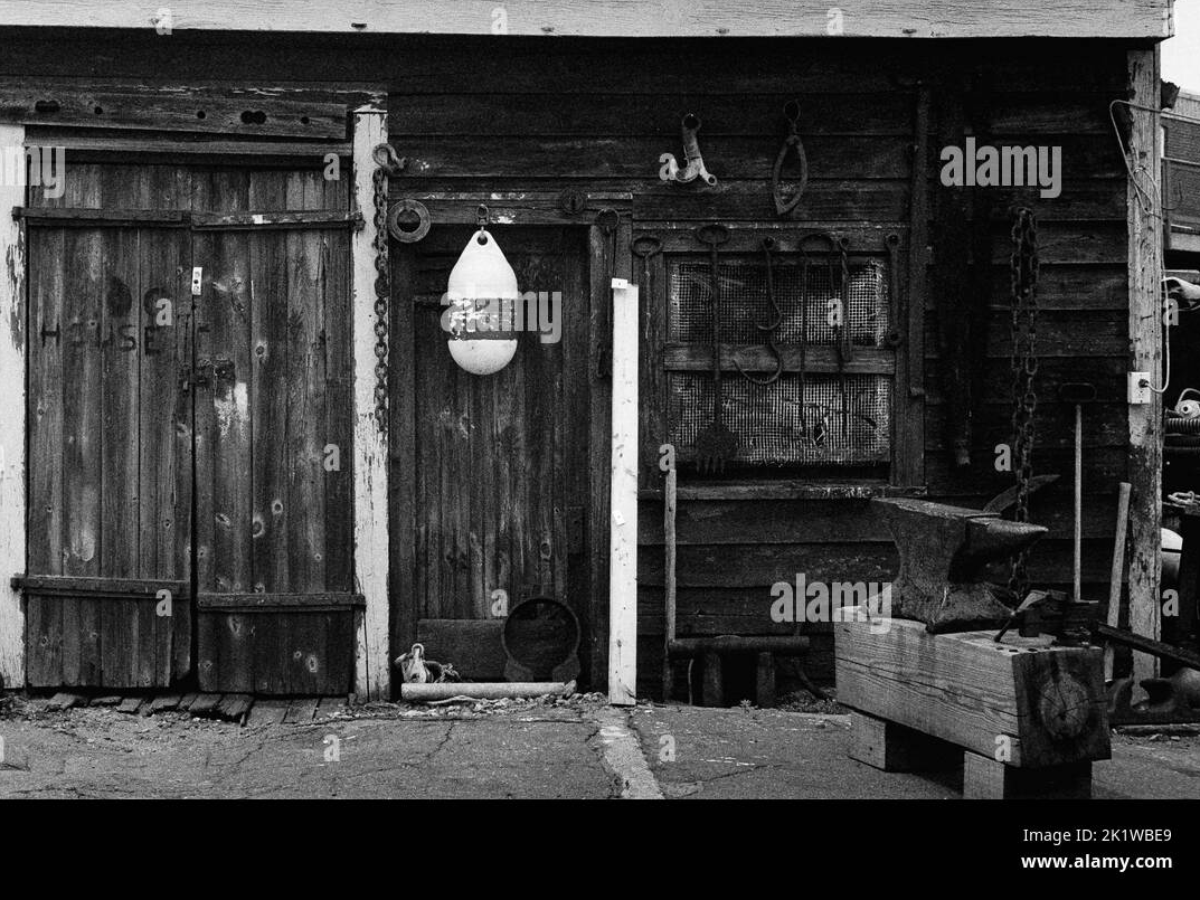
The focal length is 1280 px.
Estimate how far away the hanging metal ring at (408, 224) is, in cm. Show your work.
Endpoints: (385, 221), (431, 221)
True span ~ 22.1 cm
Span in the image = 431 - 385 = 46 px
Depth = focal length * true span / span in the image = 1280 * 22.1 / 46 = 615.0 cm
